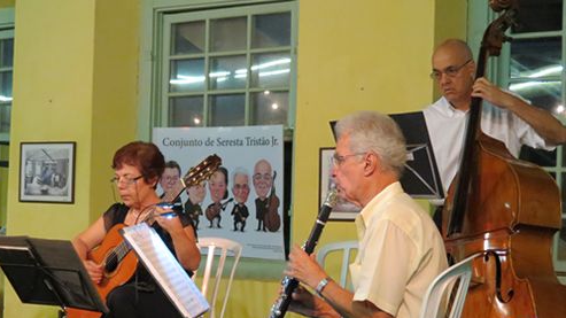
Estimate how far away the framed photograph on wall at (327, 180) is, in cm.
393.2
